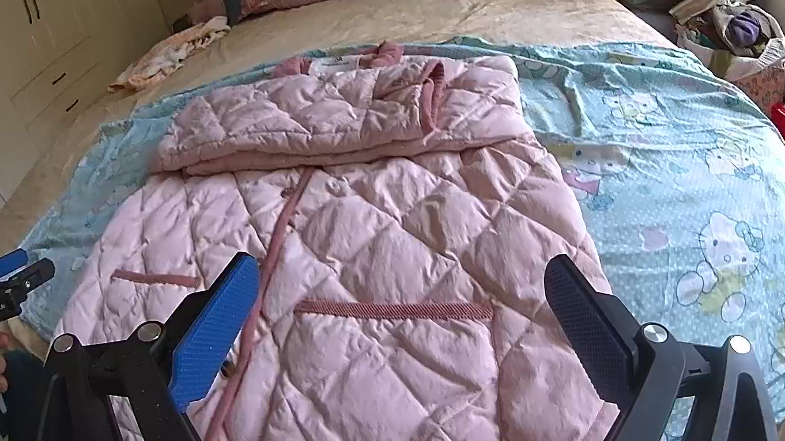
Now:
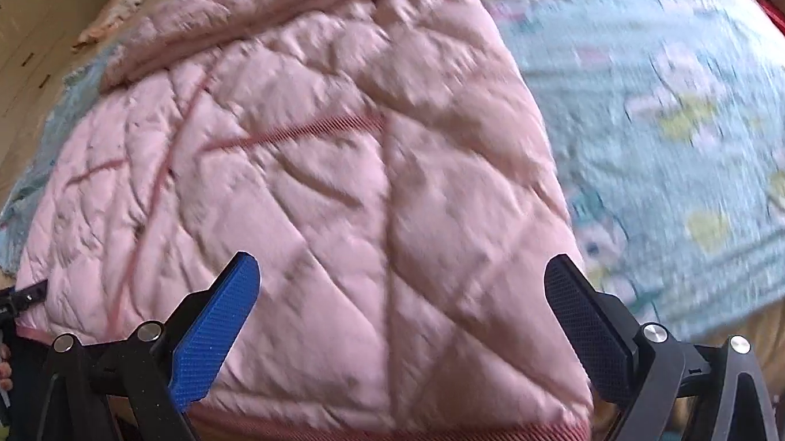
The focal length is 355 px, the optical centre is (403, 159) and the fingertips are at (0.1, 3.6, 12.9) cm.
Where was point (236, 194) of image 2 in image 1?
[353, 364]
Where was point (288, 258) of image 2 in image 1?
[416, 429]
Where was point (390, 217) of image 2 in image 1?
[502, 399]
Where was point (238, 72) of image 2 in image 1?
[331, 218]
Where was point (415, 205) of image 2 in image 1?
[524, 391]
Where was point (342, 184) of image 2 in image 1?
[463, 371]
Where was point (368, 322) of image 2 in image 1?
out of view
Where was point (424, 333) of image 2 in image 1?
out of view
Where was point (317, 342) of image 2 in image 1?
out of view
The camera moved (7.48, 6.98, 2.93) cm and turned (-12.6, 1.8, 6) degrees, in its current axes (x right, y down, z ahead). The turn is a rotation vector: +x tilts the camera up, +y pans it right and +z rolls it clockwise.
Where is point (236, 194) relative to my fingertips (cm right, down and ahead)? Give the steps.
Match in image 1: (353, 364)
Lens distortion: too large to triangulate
Depth ≈ 19.9 cm
Right of the camera ≈ -10.2 cm
Down from the camera ≈ 2.1 cm
Offset = (right, down, depth) - fingertips = (-10.2, 2.1, 19.9) - (0.1, 3.6, 12.9) = (-10.3, -1.5, 7.0) cm
Is that point where the fingertips would close? no
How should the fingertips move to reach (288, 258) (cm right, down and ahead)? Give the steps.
Match in image 1: (416, 429)
Lens distortion: too large to triangulate
Depth ≈ 16.8 cm
Right of the camera ≈ -5.8 cm
Down from the camera ≈ 5.0 cm
Offset = (right, down, depth) - fingertips = (-5.8, 5.0, 16.8) - (0.1, 3.6, 12.9) = (-5.9, 1.4, 3.9) cm
Is that point where the fingertips would close? no
